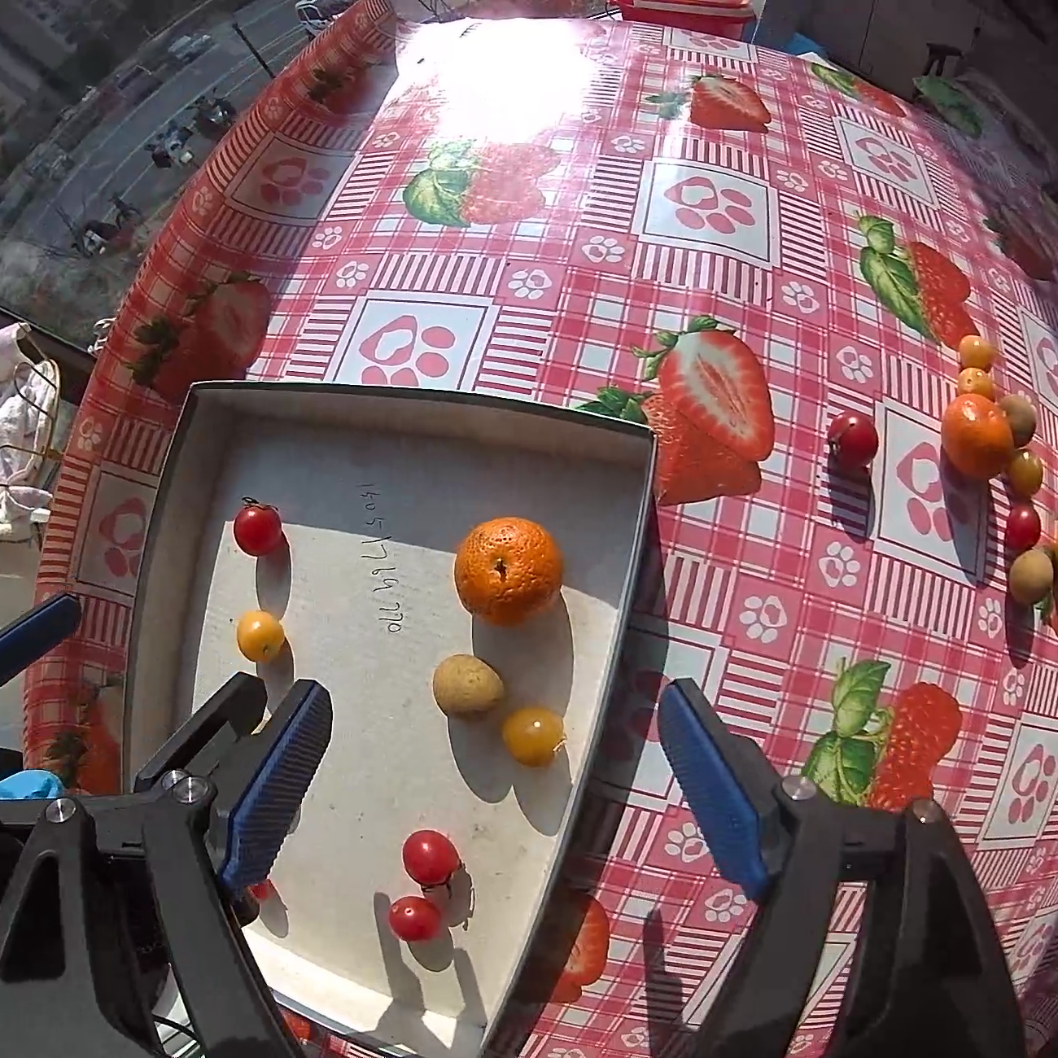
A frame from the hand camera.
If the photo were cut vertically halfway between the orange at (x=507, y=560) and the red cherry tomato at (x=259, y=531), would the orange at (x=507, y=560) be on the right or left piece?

Right

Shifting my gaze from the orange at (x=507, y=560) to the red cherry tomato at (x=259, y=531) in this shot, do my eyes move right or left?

Left

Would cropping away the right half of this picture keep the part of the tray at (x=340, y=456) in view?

Yes

